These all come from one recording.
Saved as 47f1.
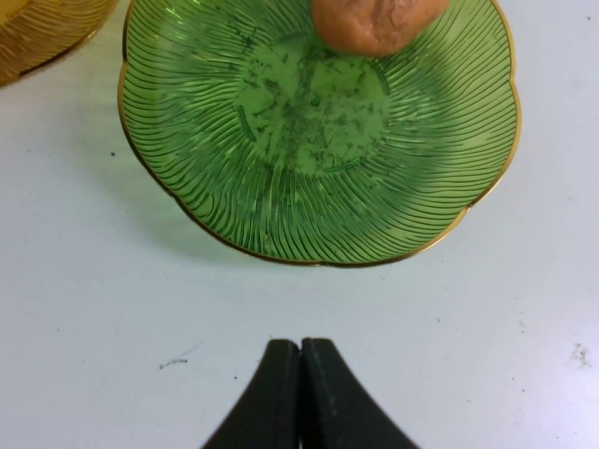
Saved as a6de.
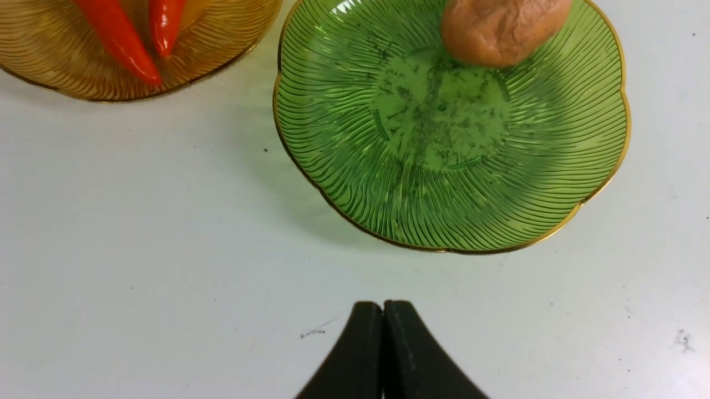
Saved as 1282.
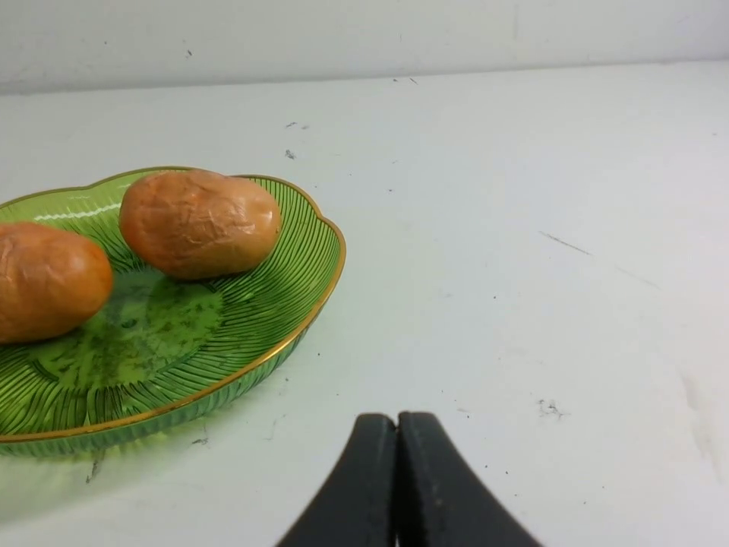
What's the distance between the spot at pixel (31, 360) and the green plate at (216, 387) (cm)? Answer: That's roughly 14.1 cm.
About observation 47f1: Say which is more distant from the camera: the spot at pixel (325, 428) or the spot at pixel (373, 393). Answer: The spot at pixel (373, 393) lies farther out.
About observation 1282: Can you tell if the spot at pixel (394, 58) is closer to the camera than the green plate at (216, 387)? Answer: Nope
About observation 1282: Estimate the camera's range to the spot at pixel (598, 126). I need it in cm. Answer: Maybe 61.0 cm.
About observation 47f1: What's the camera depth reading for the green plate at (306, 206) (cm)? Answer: Roughly 36.6 cm.
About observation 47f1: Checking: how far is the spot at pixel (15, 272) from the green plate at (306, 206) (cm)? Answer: They're about 18.4 cm apart.
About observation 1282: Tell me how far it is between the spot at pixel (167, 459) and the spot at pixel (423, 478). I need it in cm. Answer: 24.8 cm
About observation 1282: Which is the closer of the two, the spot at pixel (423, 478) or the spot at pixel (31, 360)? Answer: The spot at pixel (423, 478) is the nearer one.
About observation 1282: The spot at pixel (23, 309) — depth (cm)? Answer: The camera is 34.6 cm from the spot at pixel (23, 309).
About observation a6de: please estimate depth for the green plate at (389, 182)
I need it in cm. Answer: Looks like 37.1 cm.
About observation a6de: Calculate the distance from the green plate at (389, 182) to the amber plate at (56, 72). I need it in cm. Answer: The distance is about 26.0 cm.
